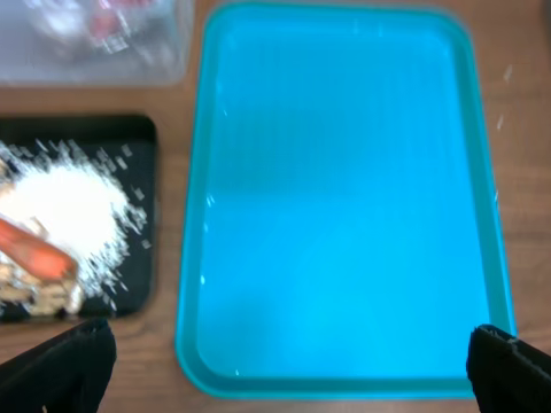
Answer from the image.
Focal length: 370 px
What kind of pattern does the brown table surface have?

Wood grain

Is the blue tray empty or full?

Empty

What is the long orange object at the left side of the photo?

It looks like a carrot.

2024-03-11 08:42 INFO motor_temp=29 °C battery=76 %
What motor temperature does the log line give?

29 °C

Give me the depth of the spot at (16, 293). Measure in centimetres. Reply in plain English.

The camera sees the spot at (16, 293) at a depth of 33.0 centimeters.

